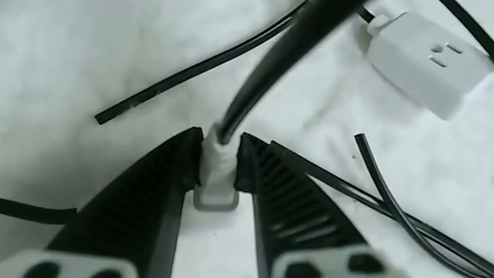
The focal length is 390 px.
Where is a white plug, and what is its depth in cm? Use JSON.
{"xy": [434, 66], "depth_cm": 16.6}
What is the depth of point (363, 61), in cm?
19.2
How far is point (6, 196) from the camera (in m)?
0.147
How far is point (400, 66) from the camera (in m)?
0.175
